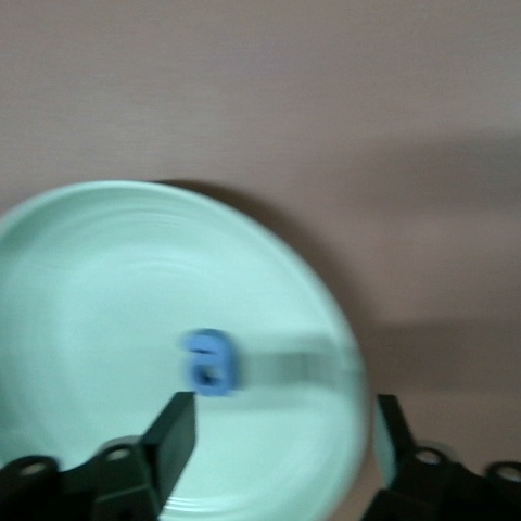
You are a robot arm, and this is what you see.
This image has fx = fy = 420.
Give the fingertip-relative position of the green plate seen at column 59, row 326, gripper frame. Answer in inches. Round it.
left 5, then up 1, then forward 2
